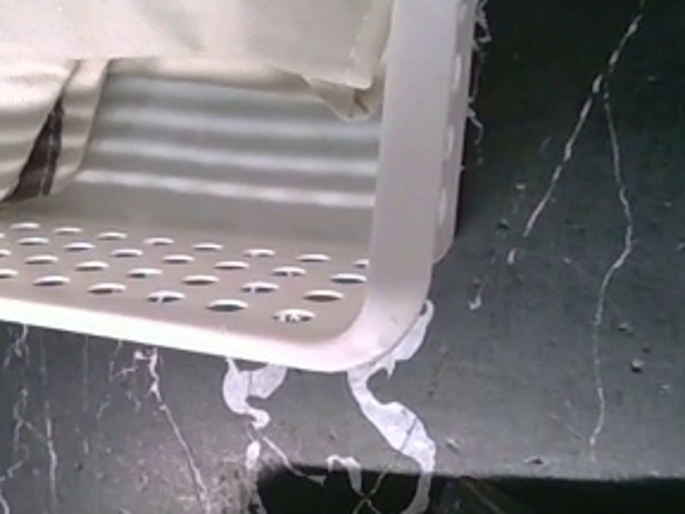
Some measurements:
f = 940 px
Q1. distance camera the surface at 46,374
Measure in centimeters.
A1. Roughly 29.9 centimeters.

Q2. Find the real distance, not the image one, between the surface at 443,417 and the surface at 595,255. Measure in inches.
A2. Estimated: 2.3 inches.

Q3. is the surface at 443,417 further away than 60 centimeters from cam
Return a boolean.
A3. false

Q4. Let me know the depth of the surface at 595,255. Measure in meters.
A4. Depth: 0.235 meters.

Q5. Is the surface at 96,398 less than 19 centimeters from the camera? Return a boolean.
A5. false

